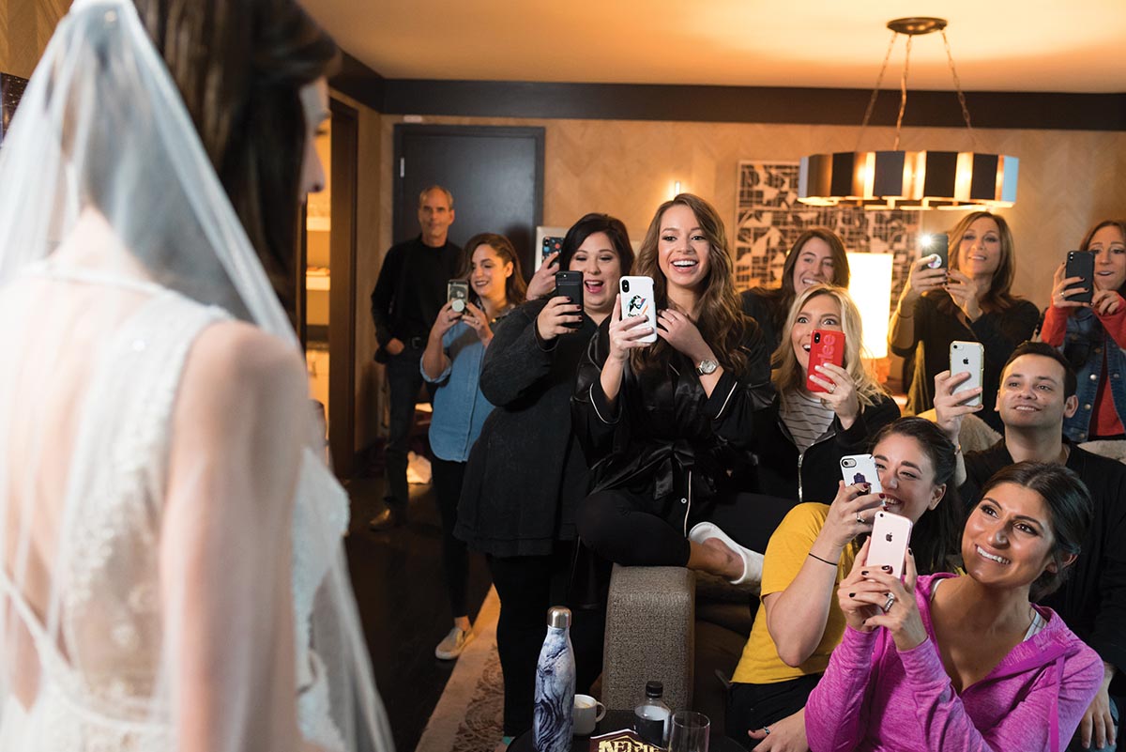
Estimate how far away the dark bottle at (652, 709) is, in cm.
199.1
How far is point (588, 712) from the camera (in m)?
1.98
